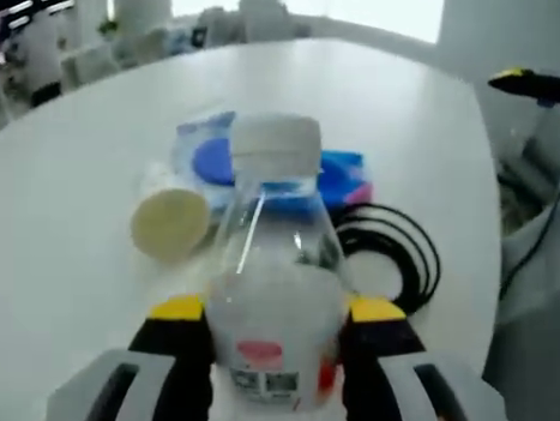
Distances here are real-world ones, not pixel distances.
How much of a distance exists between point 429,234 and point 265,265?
0.259 m

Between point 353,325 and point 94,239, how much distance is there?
0.871 ft

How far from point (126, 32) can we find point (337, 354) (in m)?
3.044

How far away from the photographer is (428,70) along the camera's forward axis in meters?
1.224

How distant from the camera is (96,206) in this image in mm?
254

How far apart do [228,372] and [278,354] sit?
0.87 inches

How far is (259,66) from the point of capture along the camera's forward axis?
0.745 meters

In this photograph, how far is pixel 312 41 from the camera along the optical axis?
4.725 ft

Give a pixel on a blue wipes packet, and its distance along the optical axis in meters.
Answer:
(341, 175), 0.274 meters

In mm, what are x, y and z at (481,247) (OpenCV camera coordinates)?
(255, 53, 246)

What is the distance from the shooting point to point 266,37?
134.2cm

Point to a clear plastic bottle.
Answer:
[269,293]

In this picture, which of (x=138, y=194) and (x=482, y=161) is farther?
(x=482, y=161)

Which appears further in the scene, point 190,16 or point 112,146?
point 190,16

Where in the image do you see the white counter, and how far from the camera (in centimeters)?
(59, 209), 24.2 centimeters

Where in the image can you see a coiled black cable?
[397,247]

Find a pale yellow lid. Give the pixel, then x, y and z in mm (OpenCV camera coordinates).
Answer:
[170,223], at (-90, 12, 198)

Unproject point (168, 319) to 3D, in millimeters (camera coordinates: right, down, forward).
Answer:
(-41, 42, 84)

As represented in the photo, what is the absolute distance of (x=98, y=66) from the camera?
1931 mm

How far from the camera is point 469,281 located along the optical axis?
0.214 metres

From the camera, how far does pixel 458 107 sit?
2.228 feet

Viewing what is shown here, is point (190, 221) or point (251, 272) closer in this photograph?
point (251, 272)
